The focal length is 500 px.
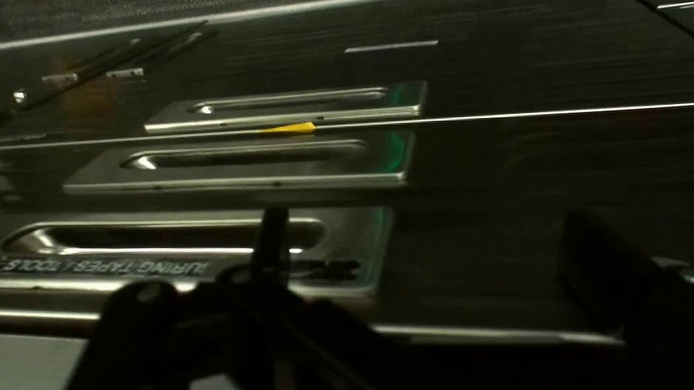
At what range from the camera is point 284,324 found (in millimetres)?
90

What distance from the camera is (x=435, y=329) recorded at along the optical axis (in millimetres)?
168

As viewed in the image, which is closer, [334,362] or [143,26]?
[334,362]

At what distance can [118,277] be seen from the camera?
8.36 inches

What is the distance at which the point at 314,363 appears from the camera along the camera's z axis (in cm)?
8.5

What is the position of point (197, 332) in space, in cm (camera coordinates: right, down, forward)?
(-3.3, 3.1, 10.9)

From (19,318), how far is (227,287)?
140 mm

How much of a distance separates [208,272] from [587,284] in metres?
0.143

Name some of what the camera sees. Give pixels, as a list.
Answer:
- top drawer handle (171, 230)

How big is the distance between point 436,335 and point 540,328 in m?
0.033

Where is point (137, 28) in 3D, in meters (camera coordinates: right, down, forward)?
(-0.412, -0.328, 0.981)

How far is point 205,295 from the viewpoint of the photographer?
0.371 feet

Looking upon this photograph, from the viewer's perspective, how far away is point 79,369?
8.3 centimetres

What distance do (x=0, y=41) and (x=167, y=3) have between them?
0.431 meters

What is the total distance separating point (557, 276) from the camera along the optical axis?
7.14 inches

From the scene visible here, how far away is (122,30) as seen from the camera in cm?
99.2
